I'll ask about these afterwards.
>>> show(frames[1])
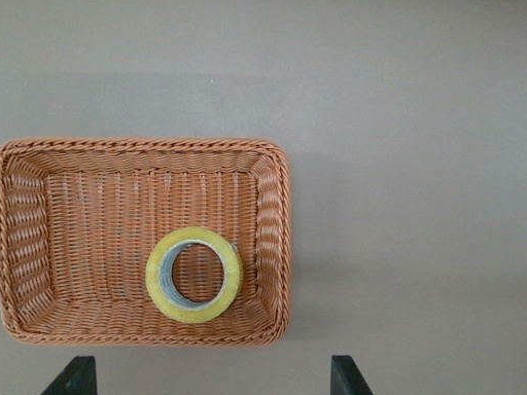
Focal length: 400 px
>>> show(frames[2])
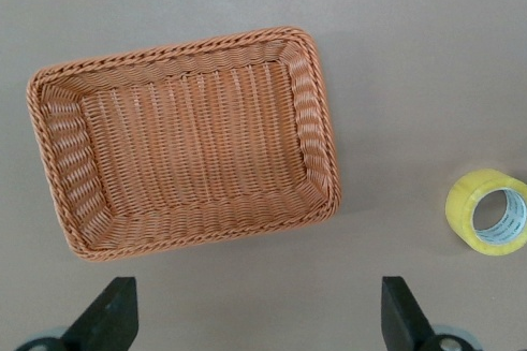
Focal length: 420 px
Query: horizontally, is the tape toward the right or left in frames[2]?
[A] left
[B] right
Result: B
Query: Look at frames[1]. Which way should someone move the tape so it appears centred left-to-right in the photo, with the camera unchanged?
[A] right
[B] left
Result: A
